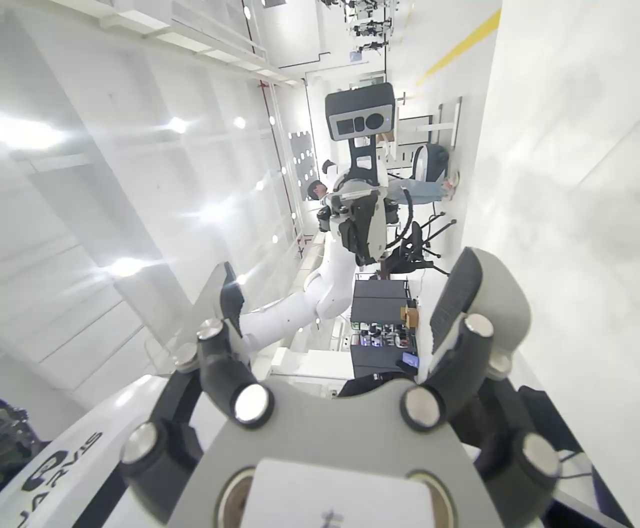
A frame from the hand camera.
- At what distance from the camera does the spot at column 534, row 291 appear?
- 266 millimeters
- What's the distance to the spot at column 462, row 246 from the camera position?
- 489 millimeters
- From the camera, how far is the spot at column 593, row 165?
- 194 millimeters
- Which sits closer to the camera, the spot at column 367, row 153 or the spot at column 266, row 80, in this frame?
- the spot at column 367, row 153
